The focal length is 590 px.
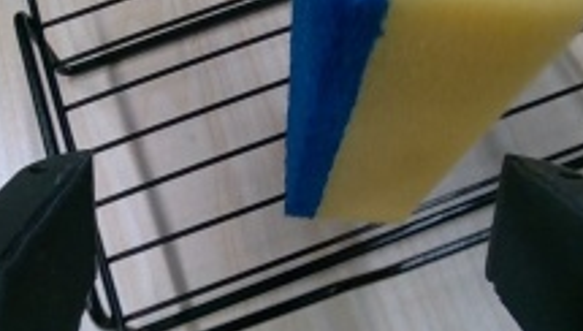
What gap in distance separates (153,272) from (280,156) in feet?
0.200

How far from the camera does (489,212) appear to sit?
0.208 meters

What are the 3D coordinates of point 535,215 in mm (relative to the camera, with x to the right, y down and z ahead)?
(36, 7, 92)

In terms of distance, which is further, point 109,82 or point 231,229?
point 109,82

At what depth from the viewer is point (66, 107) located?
219mm

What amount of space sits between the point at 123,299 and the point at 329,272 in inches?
2.76

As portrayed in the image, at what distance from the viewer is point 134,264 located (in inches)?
7.92

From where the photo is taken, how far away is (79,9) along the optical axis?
0.786 feet

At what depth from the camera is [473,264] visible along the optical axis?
20.1 cm

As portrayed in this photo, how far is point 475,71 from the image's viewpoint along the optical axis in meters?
0.090

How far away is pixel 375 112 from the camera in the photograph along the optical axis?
0.104 meters

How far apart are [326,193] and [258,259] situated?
66 mm

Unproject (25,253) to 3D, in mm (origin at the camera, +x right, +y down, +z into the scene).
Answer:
(-32, 11, 69)

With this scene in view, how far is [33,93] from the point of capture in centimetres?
17.4

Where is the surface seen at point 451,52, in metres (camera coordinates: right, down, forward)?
(0.023, -0.016, 0.086)

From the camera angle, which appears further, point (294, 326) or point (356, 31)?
point (294, 326)

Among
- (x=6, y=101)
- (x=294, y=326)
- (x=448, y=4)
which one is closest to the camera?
(x=448, y=4)

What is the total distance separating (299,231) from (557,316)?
0.404 ft

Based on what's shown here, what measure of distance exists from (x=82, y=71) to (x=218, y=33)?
0.056 metres

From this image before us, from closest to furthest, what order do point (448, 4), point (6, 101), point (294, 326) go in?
point (448, 4) < point (294, 326) < point (6, 101)

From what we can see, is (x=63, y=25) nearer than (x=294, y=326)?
No

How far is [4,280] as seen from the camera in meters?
0.064

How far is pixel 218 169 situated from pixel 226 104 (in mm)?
26
